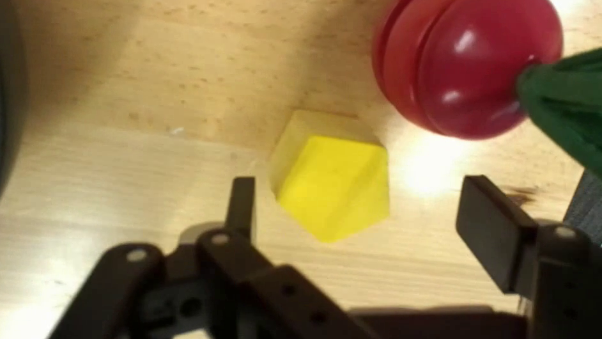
Which is nearer in depth, the yellow block seen at column 335, row 188 or the surface at column 101, row 234? Reply in plain English. the yellow block seen at column 335, row 188
The surface at column 228, row 24: more than 80 mm from the lens or not? (Y/N) Y
Estimate the distance that separates the yellow block seen at column 335, row 188 and the surface at column 177, row 276. Report lengths in mm. Reply in plain English. Looks like 72 mm.
Need depth of the surface at column 177, row 276 from the camera. Report lengths in mm. Reply in plain English. About 111 mm from the camera.
